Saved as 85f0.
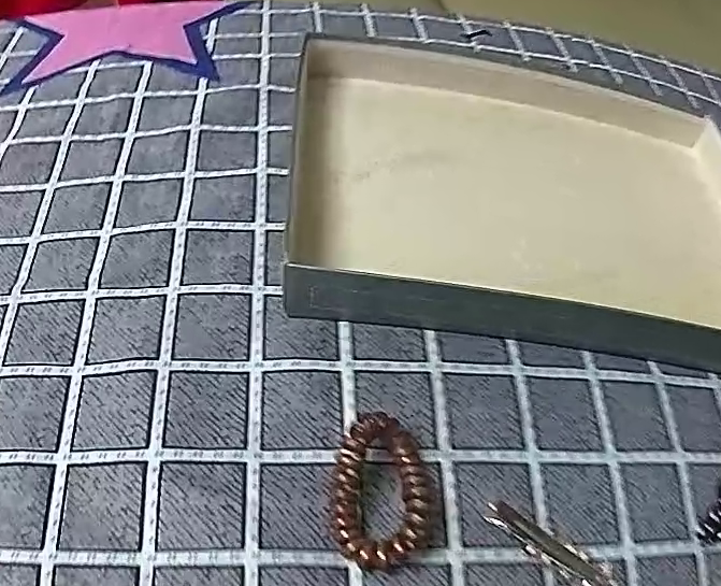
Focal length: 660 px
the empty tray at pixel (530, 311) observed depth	29.0 cm
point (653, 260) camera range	36.1 cm
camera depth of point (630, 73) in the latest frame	51.8 cm
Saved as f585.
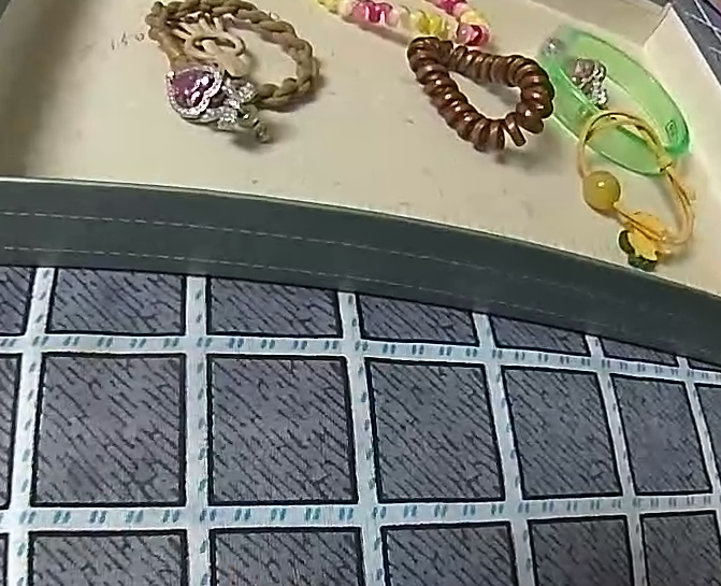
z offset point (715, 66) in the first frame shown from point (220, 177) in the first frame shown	44.4 cm
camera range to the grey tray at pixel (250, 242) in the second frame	15.7 cm
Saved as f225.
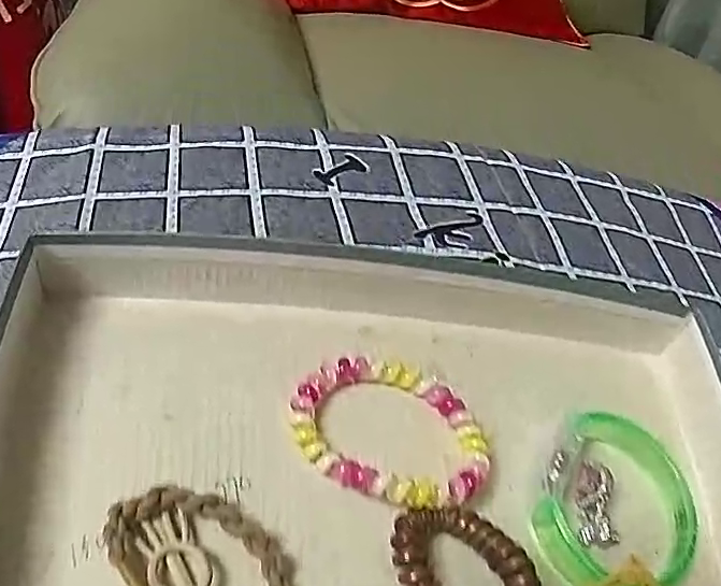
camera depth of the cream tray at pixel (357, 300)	27.2 cm
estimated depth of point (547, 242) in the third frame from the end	35.3 cm
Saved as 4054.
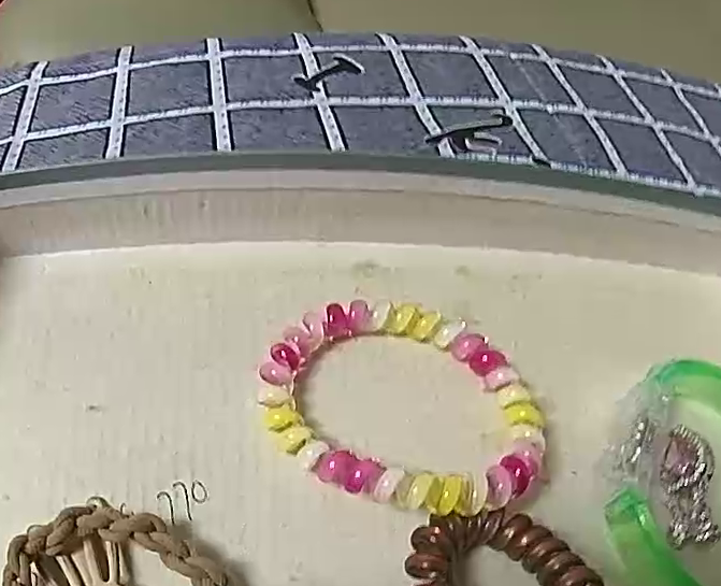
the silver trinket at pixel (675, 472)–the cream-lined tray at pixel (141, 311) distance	15.3 cm
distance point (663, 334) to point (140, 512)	17.0 cm
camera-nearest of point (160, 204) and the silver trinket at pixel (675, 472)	the silver trinket at pixel (675, 472)
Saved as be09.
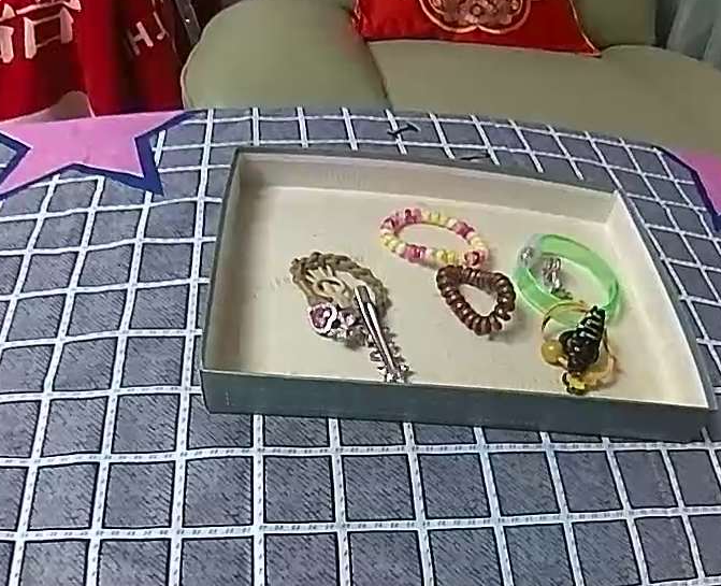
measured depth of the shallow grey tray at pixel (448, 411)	34.3 cm
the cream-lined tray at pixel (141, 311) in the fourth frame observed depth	18.1 cm
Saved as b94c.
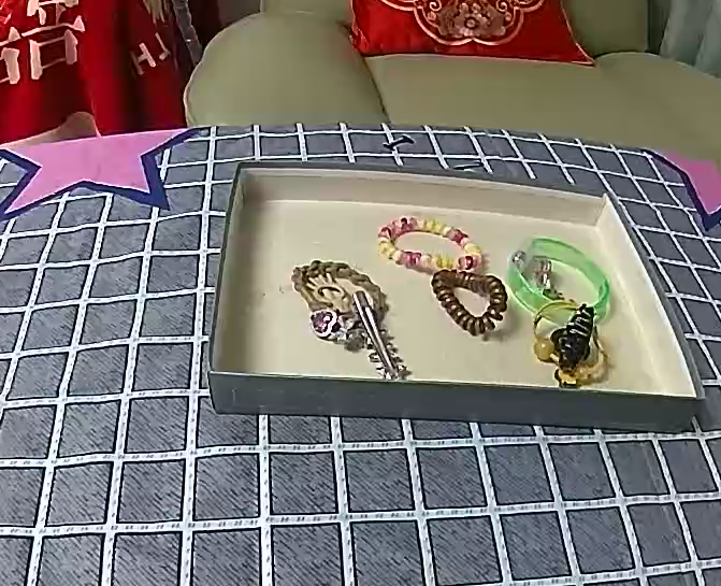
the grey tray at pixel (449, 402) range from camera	35.5 cm
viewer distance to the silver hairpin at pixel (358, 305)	42.0 cm
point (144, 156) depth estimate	56.2 cm
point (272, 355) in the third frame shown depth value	25.1 cm
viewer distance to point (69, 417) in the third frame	21.3 cm
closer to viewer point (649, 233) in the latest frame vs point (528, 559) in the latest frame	point (528, 559) in the latest frame
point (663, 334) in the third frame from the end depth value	20.5 cm
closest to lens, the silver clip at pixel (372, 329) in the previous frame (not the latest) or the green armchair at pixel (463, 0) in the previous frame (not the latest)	the silver clip
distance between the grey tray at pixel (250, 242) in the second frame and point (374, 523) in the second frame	7.2 cm
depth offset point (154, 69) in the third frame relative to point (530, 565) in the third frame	32.7 cm
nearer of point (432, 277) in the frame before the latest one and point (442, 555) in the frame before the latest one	point (442, 555) in the frame before the latest one
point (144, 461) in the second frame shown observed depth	13.8 cm
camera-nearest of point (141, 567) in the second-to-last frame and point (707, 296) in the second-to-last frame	point (141, 567) in the second-to-last frame
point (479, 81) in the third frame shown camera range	70.9 cm
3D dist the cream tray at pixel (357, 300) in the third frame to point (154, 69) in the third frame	35.2 cm
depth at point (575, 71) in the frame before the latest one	100.3 cm
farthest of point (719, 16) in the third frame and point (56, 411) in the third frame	point (719, 16) in the third frame
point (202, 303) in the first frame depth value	30.1 cm
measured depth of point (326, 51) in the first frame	41.8 cm
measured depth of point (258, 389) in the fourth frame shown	16.5 cm
